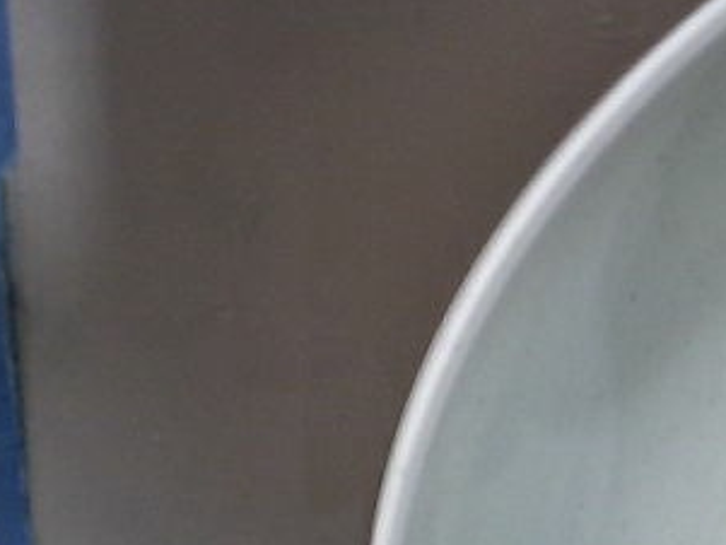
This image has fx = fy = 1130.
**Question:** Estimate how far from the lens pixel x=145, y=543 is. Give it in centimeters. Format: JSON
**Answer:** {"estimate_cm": 16.5}

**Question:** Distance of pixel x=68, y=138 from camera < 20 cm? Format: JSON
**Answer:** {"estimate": true}

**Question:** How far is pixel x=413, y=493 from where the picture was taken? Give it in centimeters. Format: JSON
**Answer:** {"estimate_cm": 15.3}

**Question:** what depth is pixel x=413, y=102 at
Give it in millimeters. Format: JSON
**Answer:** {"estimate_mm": 149}

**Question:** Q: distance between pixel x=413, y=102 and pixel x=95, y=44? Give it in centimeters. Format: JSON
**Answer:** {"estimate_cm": 4.1}

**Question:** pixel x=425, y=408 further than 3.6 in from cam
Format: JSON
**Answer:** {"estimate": true}

